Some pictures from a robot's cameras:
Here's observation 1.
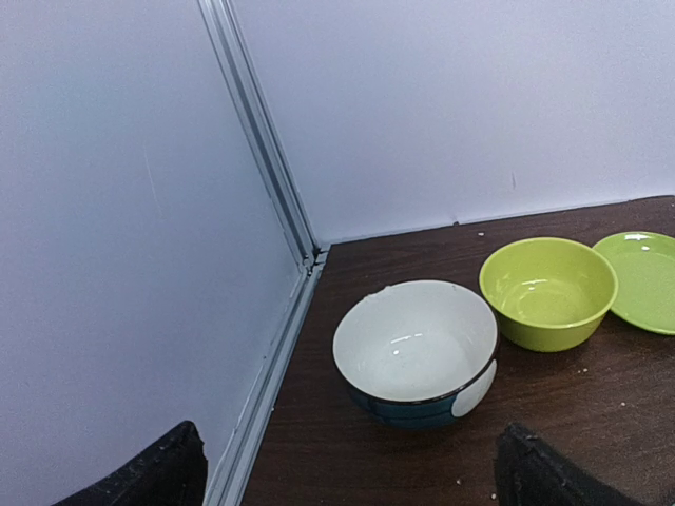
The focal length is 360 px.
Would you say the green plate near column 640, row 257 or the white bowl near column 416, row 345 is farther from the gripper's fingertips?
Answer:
green plate
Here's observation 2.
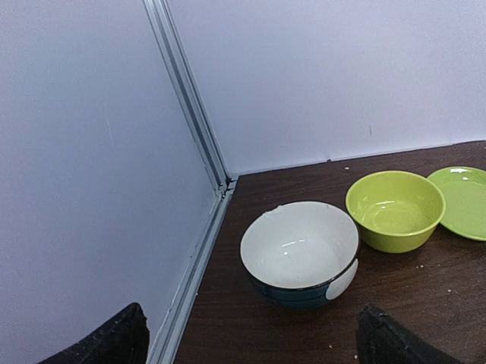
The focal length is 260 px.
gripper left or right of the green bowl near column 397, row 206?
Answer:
left
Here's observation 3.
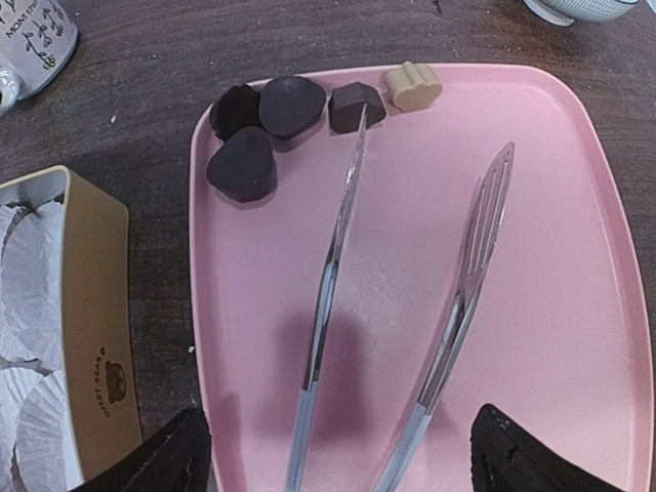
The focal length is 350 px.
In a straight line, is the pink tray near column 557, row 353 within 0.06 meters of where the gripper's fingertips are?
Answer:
no
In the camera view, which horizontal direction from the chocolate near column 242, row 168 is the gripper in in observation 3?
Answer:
right
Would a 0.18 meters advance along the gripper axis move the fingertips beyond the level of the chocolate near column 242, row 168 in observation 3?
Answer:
yes
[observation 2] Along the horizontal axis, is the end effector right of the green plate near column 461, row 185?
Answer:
no
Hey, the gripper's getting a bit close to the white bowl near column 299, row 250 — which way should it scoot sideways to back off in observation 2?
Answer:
left
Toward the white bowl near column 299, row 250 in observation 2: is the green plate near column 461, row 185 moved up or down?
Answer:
down
